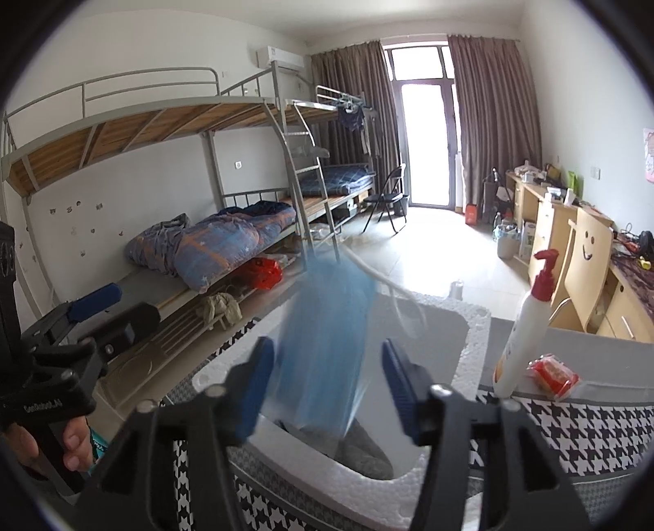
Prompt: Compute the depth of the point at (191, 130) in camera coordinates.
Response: 68 in.

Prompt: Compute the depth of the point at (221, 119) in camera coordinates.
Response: 65 in.

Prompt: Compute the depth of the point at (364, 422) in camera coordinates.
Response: 10 in.

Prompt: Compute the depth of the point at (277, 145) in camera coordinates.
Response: 116 in.

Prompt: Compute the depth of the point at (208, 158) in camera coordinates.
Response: 84 in.

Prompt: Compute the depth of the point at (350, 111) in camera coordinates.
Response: 93 in.

